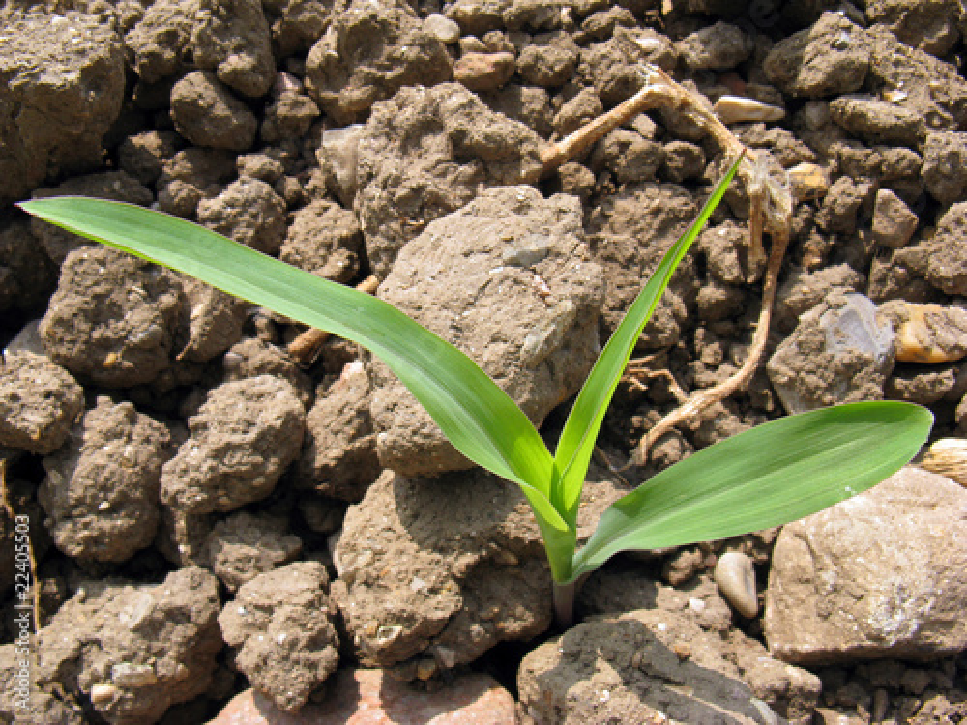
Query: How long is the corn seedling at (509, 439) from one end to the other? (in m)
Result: 0.111 metres
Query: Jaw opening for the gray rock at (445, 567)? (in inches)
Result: 1.1 inches
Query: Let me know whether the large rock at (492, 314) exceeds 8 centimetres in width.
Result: no
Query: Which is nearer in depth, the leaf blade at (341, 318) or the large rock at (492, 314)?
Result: the leaf blade
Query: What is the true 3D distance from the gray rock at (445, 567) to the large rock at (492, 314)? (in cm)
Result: 3.8 centimetres
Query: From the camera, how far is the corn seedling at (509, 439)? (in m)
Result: 0.117 metres
